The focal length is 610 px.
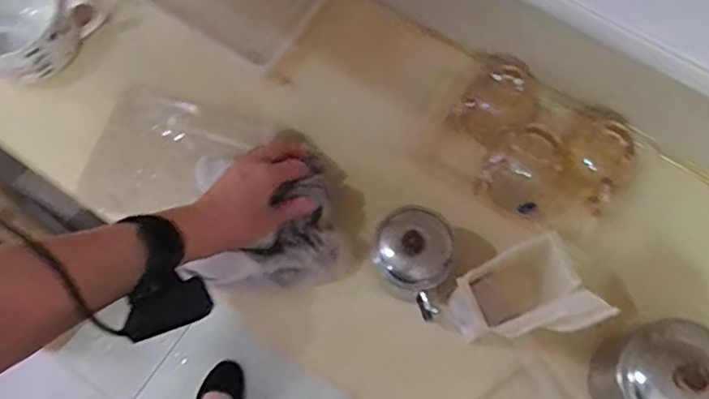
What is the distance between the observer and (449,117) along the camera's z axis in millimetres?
676

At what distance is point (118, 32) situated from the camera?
2.532 feet

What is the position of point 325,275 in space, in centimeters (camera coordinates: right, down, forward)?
(-3.0, 7.9, 63.9)

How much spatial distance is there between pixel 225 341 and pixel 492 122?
92.4 centimetres

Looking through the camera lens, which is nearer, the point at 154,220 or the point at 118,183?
the point at 154,220

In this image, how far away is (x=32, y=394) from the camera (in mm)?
1379

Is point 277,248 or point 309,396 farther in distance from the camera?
point 309,396

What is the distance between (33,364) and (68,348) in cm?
7.7

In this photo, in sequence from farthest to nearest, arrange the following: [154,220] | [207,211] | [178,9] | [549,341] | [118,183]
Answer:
[178,9] → [118,183] → [549,341] → [207,211] → [154,220]

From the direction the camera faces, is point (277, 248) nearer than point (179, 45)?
Yes

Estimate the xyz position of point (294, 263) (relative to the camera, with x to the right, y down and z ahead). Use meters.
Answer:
(-0.063, 0.067, 0.632)

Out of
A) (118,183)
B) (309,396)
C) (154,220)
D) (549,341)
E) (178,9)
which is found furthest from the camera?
(309,396)

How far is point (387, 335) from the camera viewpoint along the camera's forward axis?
63.3 centimetres

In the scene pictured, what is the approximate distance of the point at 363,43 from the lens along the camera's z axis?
2.348ft

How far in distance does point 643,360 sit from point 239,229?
1.216ft

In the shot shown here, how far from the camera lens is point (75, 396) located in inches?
56.00

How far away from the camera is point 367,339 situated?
2.082 ft

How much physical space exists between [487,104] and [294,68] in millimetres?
236

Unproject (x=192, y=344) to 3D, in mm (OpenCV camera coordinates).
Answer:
(-362, 324, 1367)

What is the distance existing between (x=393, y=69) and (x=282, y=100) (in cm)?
13.8

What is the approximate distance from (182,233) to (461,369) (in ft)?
1.003

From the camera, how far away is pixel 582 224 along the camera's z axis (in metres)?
0.635

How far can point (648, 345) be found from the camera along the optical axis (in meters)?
0.515
